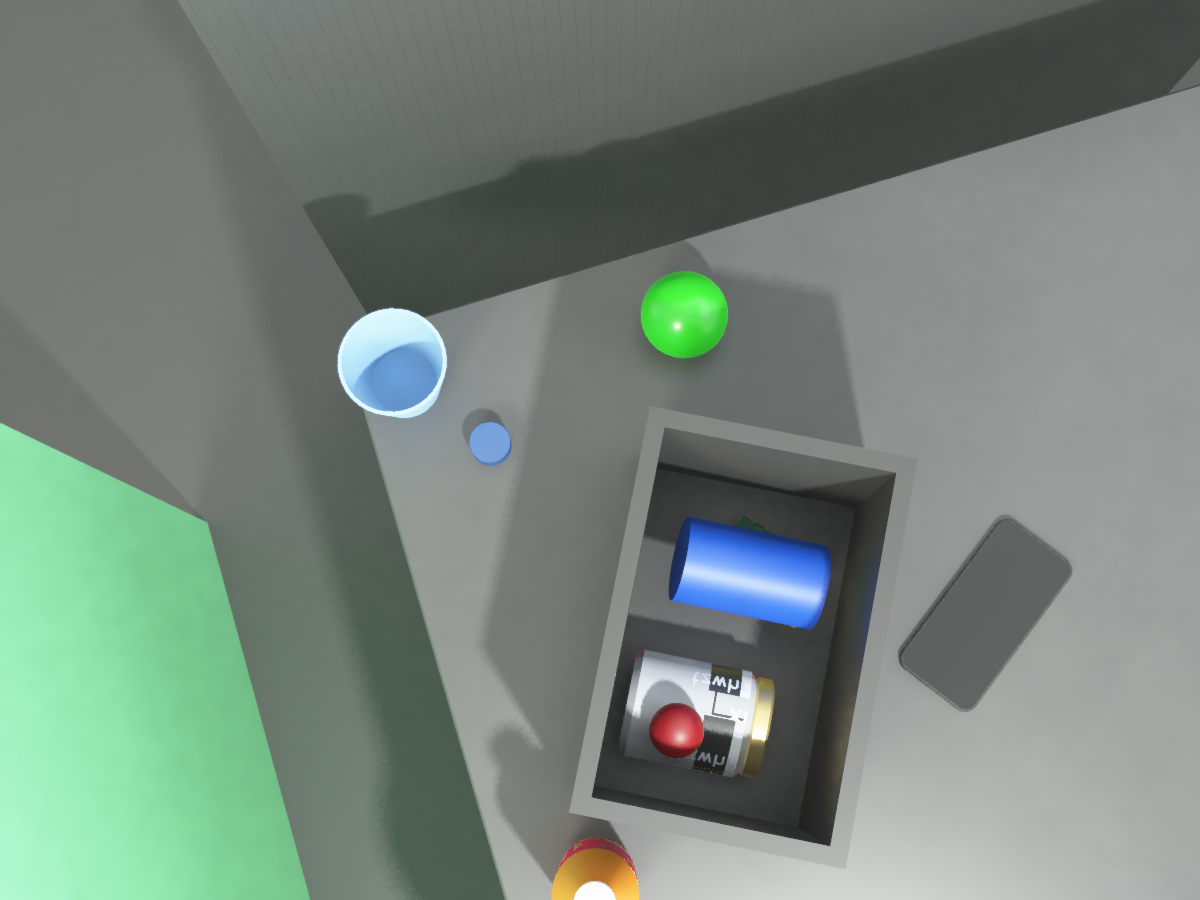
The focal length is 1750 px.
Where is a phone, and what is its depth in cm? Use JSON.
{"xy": [985, 615], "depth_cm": 147.4}
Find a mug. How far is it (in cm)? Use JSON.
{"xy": [749, 573], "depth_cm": 135.4}
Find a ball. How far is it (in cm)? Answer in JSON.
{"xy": [676, 730], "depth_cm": 134.0}
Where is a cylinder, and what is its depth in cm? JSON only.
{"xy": [490, 443], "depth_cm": 148.6}
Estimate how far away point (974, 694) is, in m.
1.465
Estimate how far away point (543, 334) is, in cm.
152.2
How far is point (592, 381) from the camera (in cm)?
151.5
